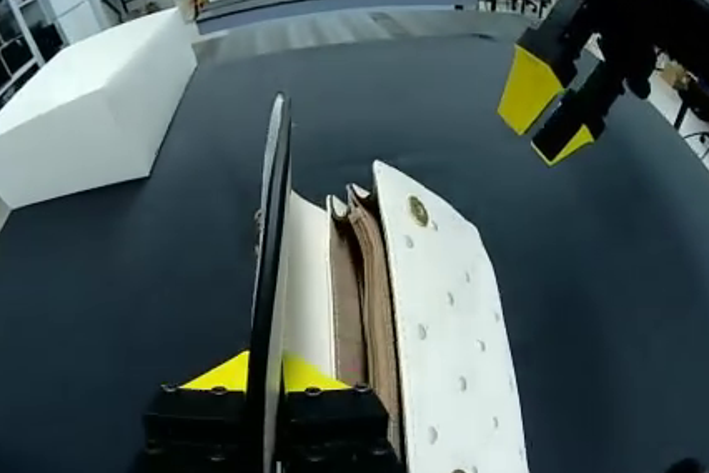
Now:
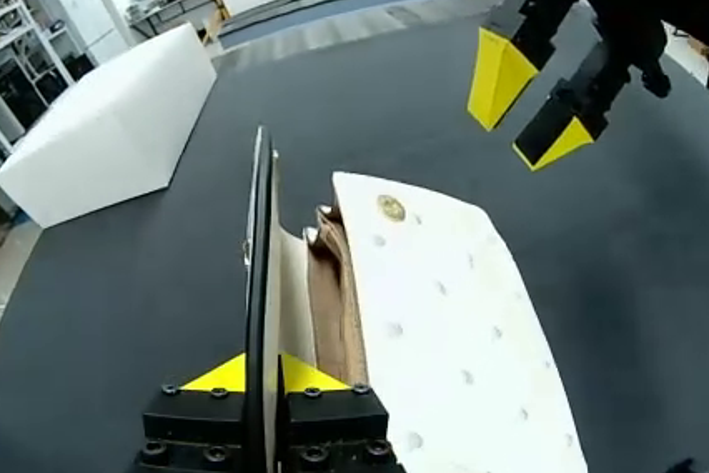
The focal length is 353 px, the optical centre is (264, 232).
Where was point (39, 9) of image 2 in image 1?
out of view
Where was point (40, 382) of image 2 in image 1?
[15, 372]
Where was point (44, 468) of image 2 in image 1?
[25, 464]
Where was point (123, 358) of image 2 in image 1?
[107, 351]
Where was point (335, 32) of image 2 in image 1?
[318, 32]
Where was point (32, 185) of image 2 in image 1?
[9, 161]
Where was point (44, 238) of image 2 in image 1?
[12, 219]
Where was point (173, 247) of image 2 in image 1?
[156, 238]
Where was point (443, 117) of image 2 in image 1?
[425, 133]
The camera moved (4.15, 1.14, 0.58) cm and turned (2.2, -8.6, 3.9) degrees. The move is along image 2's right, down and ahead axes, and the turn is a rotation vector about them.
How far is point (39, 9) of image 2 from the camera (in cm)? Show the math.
Same point in image 1: out of view, so can't triangulate
Depth ~ 306.7 cm
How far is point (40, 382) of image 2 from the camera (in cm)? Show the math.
Same point in image 1: (15, 372)
Lens distortion: too large to triangulate
Depth ~ 32.8 cm
